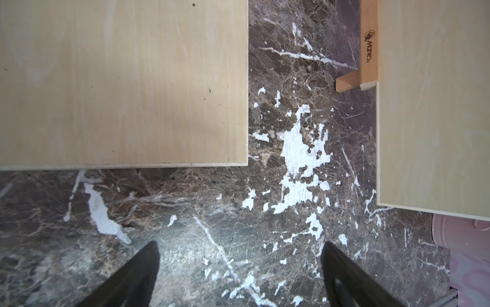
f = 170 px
How far is the pale plywood board at column 111, row 70 laterally from where the fingertips are?
left: 97 mm
How much up or down, in tool terms, separates the jaws' aim from the pale plywood board at column 111, row 70?
up: 81 mm
